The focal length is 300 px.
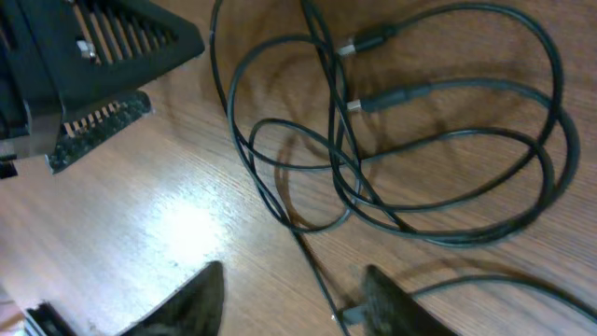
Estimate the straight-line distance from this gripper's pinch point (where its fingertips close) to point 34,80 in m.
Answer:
0.107

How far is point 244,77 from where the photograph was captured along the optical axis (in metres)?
0.226

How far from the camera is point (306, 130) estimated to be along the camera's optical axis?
0.669 feet

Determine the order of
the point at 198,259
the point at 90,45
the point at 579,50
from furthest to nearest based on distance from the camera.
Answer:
the point at 198,259 > the point at 579,50 > the point at 90,45

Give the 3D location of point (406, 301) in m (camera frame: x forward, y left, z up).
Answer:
(0.069, -0.025, -0.031)

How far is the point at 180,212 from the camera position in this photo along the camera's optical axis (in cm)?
27.1

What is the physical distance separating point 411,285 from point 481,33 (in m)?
0.145

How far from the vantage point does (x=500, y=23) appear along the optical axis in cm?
15.0

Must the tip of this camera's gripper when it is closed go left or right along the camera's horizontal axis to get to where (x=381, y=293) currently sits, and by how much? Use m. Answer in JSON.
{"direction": "right", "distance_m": 0.021}

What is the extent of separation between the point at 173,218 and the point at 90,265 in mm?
165

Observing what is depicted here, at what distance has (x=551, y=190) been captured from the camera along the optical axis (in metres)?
0.146

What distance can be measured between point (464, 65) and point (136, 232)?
1.026ft

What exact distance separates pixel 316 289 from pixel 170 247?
150 millimetres

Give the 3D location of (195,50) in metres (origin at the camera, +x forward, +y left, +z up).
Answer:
(0.154, 0.051, 0.059)

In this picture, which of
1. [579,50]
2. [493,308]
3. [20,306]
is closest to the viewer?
[579,50]

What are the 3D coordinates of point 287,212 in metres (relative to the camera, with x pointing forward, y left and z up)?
(0.218, 0.006, -0.033)

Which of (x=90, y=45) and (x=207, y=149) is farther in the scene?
(x=207, y=149)

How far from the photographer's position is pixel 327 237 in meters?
0.205

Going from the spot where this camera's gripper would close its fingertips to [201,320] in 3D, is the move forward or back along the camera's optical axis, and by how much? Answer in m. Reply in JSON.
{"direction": "back", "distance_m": 0.023}

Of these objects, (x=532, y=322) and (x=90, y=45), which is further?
(x=532, y=322)

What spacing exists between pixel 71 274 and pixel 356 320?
0.368 m

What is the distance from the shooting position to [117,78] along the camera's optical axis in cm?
11.6

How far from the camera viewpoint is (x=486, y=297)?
0.537 ft

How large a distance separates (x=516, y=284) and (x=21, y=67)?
23.2 centimetres

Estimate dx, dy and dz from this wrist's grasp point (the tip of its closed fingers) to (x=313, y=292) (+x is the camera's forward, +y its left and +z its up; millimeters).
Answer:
(119, -13, -54)

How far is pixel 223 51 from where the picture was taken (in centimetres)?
23.3

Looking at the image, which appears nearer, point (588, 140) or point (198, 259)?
point (588, 140)
